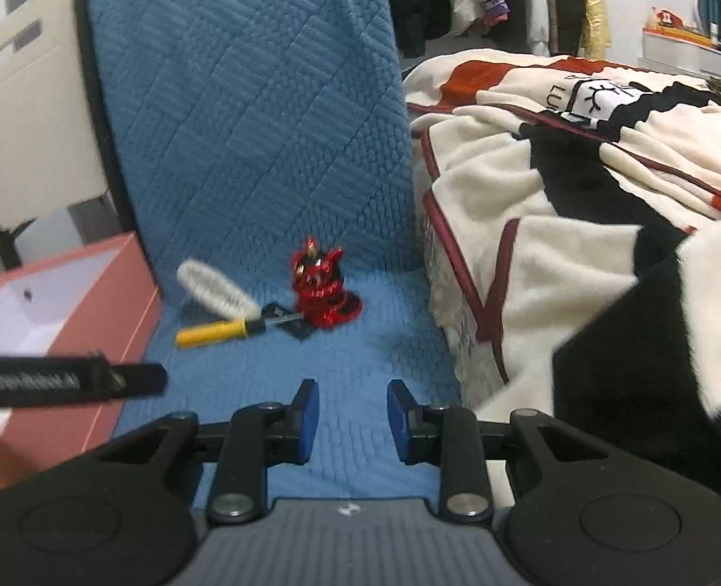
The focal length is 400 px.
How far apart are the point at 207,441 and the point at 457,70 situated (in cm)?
56.7

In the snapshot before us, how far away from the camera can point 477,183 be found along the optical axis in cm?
29.6

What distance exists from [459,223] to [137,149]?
0.39 metres

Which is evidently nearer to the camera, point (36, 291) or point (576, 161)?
point (576, 161)

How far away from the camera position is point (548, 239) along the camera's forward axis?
22.3 cm

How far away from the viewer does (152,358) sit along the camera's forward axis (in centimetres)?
43.5

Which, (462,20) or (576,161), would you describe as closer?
(576,161)

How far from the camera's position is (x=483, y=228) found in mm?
296

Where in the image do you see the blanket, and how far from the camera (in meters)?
(598, 101), 0.323 meters

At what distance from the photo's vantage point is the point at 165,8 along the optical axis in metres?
0.33

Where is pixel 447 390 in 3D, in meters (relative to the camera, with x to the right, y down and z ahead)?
(0.080, 0.089, 0.355)

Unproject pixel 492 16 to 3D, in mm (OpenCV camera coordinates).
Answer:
(459, -944, 1079)

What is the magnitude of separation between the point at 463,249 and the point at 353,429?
0.581 ft

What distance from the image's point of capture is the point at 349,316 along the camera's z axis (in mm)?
450

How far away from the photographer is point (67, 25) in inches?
12.91

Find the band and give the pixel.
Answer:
[35,381]

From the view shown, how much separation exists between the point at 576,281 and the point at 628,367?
6.1cm

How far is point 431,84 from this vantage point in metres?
0.53

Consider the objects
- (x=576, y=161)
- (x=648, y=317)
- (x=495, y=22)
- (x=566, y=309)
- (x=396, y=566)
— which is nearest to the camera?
(x=396, y=566)
